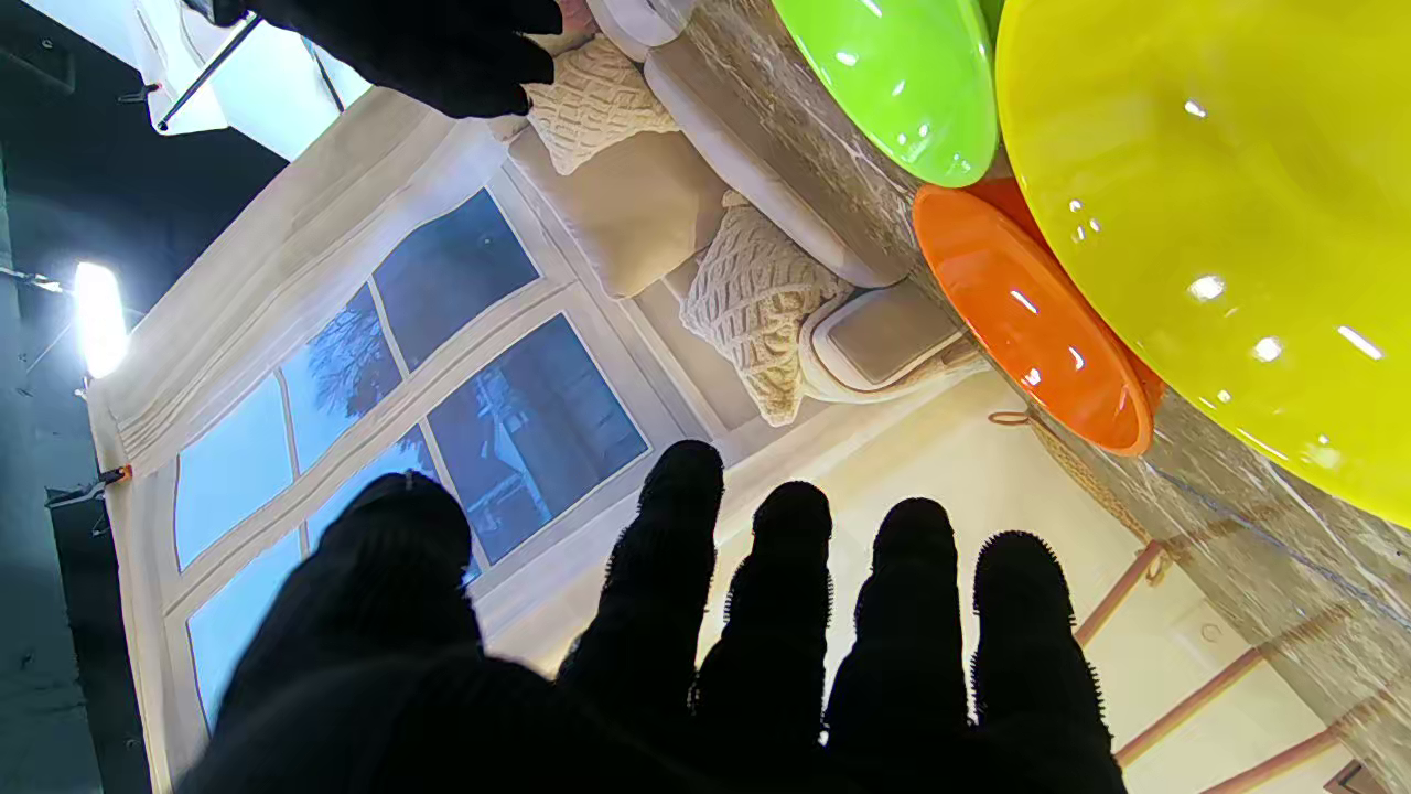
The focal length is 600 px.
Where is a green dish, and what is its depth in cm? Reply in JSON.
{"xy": [894, 76], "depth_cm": 23.6}
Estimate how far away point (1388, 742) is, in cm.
34.2
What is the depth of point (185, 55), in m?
1.467
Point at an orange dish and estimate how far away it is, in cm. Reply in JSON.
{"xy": [1036, 319], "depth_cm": 29.3}
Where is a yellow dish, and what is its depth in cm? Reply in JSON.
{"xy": [1214, 242], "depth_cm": 15.6}
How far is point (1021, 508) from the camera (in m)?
0.515
